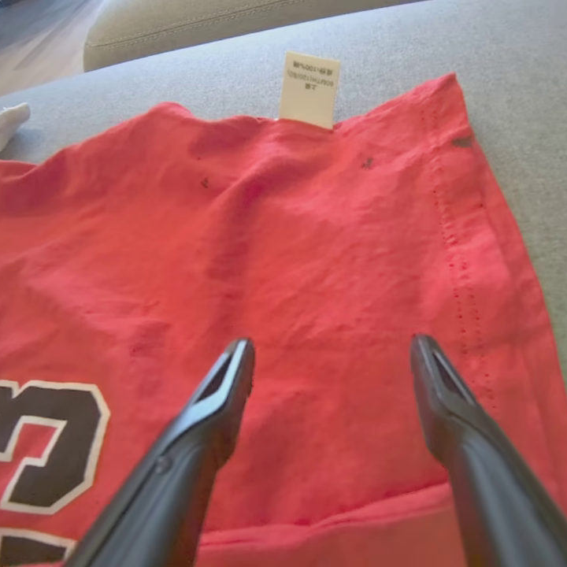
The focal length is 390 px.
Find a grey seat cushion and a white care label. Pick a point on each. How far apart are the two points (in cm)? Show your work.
Grey seat cushion: pixel (140, 28), depth ≈ 48.0 cm
White care label: pixel (312, 72), depth ≈ 16.9 cm
Offset in the image plane ≈ 34.3 cm
Depth offset = 48.0 − 16.9 = 31.1 cm
Distance = √(offset in the image plane² + depth offset²) = √(34.3² + 31.1²) = 46.3 cm
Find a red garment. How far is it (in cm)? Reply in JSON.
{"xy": [57, 292], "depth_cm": 14.9}
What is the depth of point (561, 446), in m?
0.103
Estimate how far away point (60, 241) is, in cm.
16.7
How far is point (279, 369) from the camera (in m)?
0.123
